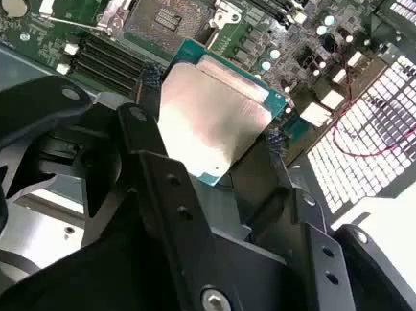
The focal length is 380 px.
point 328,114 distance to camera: 34 cm
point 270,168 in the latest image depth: 14 cm
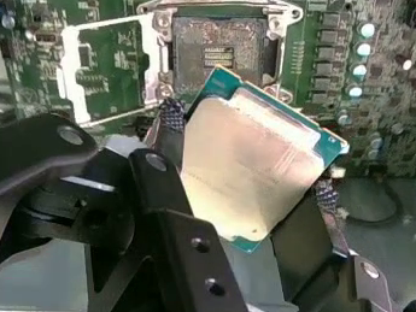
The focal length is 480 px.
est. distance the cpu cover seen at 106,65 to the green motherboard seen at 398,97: 20 cm
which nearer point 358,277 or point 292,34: Point 358,277
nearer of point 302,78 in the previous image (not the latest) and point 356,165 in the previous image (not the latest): Point 356,165 in the previous image (not the latest)
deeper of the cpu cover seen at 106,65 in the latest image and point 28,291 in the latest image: The cpu cover seen at 106,65 in the latest image
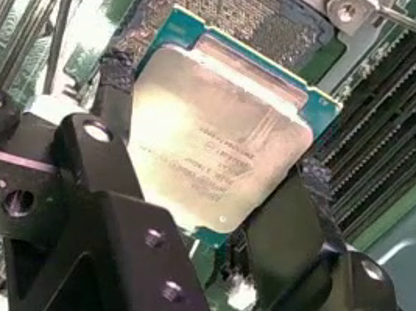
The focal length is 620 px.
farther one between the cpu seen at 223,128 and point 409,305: Point 409,305
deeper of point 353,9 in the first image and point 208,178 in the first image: Point 353,9 in the first image
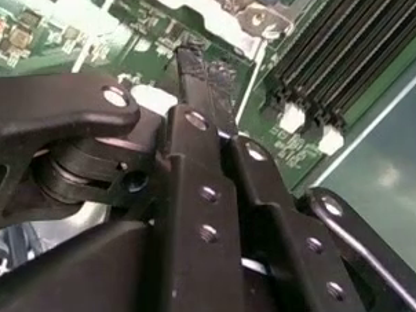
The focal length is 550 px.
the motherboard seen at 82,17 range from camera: 20 cm
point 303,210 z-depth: 12 cm
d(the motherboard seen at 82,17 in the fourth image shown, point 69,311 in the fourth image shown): 16 cm
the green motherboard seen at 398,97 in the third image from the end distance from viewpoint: 33 cm
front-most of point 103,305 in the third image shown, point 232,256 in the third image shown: Point 103,305 in the third image shown
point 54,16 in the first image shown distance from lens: 30 cm
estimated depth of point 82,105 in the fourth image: 10 cm
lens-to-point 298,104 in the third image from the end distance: 34 cm
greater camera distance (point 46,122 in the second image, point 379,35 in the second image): Point 379,35 in the second image
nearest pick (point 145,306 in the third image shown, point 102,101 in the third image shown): Point 145,306 in the third image shown
